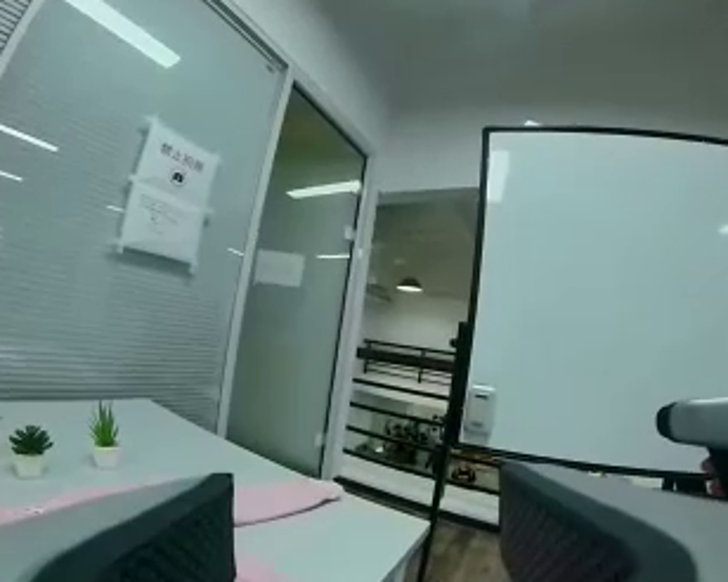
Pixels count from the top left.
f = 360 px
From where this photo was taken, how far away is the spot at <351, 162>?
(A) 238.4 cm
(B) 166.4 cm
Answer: A
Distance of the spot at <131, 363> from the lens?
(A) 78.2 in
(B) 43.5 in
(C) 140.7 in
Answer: B
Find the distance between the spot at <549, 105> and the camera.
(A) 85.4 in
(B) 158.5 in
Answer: A
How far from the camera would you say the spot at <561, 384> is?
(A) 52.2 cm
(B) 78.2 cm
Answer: B
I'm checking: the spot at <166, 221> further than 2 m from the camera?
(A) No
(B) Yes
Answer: A
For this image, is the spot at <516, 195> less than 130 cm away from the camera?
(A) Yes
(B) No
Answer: A
